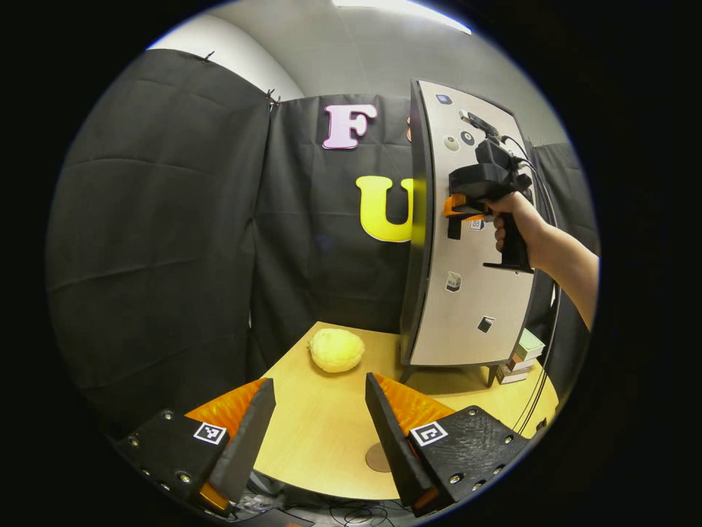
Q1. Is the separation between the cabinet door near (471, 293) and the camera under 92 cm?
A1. yep

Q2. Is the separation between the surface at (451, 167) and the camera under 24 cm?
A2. nope

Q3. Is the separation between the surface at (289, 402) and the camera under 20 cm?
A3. nope

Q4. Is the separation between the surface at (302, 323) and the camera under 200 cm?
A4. yep

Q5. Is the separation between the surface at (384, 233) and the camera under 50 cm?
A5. nope

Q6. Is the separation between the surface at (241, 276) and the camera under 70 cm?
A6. nope

